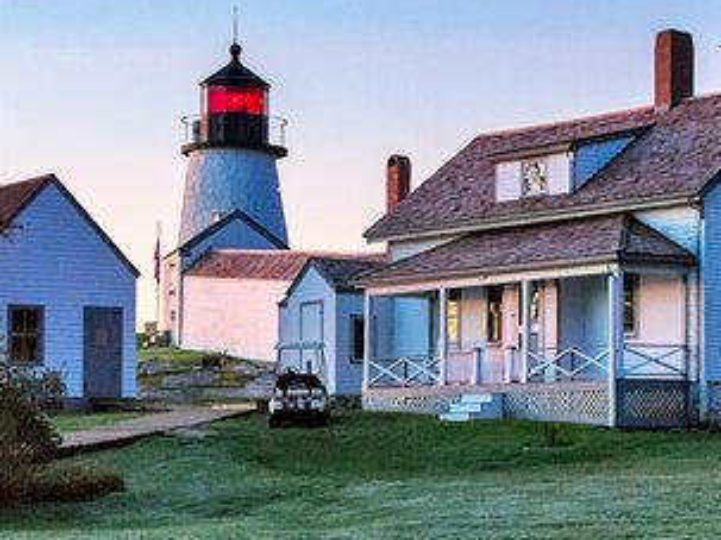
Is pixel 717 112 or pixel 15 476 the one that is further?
pixel 717 112

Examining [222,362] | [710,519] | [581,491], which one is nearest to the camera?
[710,519]

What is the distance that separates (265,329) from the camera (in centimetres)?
6243

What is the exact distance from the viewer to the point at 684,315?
37645mm

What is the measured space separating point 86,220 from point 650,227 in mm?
15167

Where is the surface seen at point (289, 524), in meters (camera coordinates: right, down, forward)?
(-0.80, 2.86, 21.59)

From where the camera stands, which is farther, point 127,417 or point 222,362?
point 222,362

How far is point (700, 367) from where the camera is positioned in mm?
37177

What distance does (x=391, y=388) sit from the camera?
139ft

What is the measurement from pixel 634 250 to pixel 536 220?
540 centimetres

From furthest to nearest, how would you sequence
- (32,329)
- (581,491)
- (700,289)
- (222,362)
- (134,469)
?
(222,362) → (32,329) → (700,289) → (134,469) → (581,491)

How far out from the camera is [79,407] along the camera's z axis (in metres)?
46.4

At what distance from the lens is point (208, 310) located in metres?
65.8

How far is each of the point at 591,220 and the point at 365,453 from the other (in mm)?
10204

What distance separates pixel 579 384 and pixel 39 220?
15.9 meters

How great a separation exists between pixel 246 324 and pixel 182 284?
524 cm

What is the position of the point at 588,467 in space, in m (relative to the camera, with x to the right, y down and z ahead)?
(3.53, 3.05, 29.45)

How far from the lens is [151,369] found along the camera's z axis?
58588mm

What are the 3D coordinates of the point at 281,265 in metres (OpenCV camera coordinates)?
(-2.56, -0.16, 62.58)

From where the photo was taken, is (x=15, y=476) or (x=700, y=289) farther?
(x=700, y=289)

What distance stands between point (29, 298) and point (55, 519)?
2425 cm

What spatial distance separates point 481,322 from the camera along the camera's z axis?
139ft

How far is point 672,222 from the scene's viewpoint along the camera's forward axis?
38.1 meters
